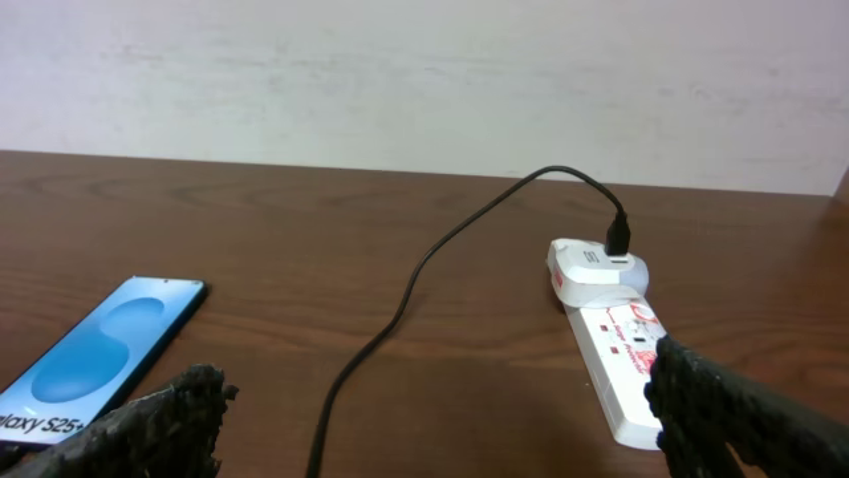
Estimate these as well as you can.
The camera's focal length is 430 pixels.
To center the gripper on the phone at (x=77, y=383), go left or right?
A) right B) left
B) left

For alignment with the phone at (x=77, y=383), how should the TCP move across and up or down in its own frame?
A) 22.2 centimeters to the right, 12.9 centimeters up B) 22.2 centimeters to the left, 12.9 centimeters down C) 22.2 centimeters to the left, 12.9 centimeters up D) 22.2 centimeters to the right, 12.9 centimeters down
B) 22.2 centimeters to the left, 12.9 centimeters down

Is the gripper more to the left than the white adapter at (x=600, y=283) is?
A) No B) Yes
B) Yes

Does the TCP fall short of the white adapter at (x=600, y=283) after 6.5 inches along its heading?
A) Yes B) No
A) Yes

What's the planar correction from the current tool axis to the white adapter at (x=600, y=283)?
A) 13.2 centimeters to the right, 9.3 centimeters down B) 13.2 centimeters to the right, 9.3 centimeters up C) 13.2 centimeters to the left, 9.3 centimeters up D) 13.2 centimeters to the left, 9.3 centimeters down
A) 13.2 centimeters to the right, 9.3 centimeters down

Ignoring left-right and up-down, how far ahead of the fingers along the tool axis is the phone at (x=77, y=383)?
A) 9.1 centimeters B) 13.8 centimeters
B) 13.8 centimeters

